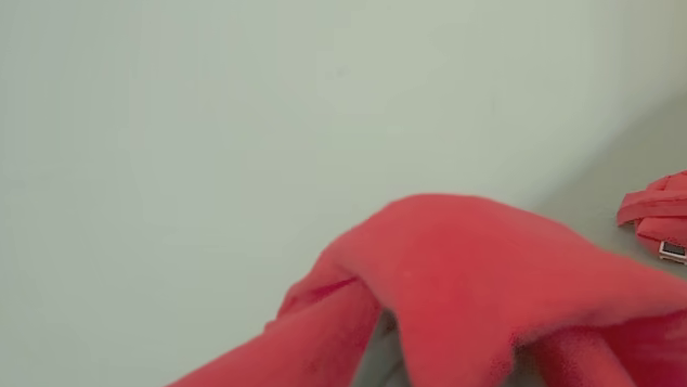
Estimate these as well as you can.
Let me know the depth of point [620, 134]. (in centimetres) Round it. Digits only. 95
Tell me how much more distant point [260, 280] is than point [122, 10]. (in centimetres) Round it. Digits only. 14
does point [87, 178] sit closer to the lens than point [619, 52] does
(yes/no) yes
Is point [25, 190] less than 70 cm away from where the picture was taken? (yes/no) yes
In three-dimensional space, how far apart are point [210, 119] and point [620, 134] (centimetres)? Round it. Digits only. 78
